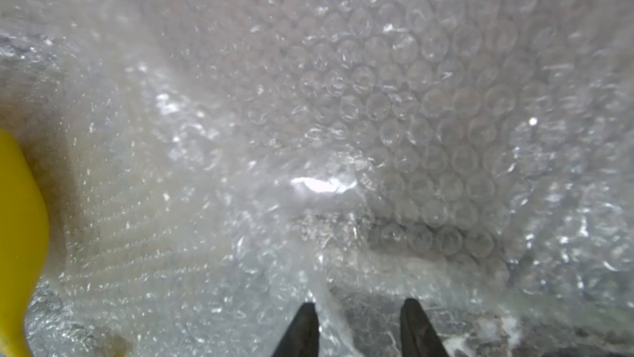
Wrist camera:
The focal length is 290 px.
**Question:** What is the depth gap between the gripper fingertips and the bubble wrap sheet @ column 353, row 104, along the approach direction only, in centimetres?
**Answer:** 4.3 cm

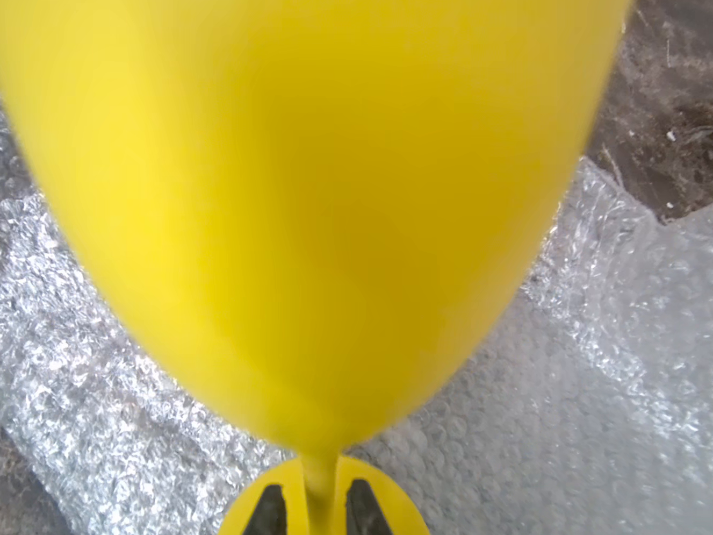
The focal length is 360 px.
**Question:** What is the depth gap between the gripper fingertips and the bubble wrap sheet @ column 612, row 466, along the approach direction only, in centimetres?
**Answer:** 6.1 cm

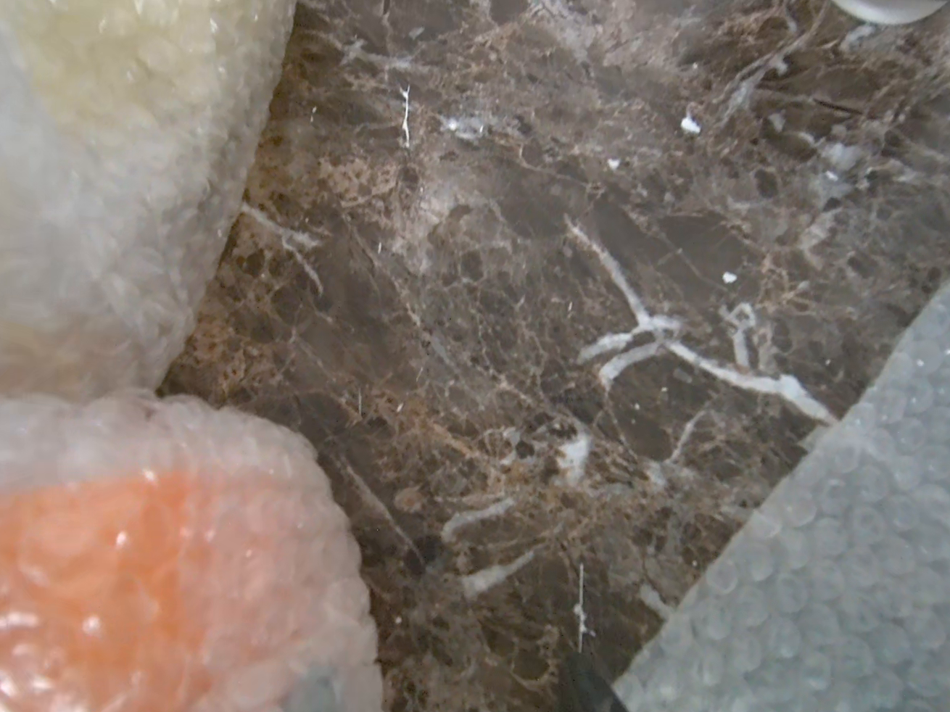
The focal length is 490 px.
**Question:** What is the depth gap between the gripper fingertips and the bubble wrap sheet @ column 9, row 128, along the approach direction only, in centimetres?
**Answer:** 5.0 cm

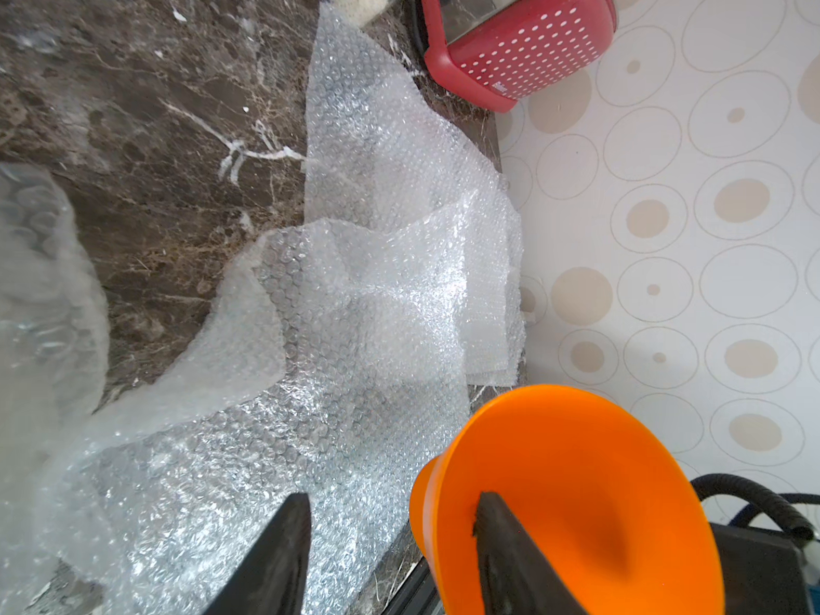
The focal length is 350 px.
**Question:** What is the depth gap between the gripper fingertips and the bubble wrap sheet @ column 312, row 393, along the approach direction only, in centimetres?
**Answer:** 15.7 cm

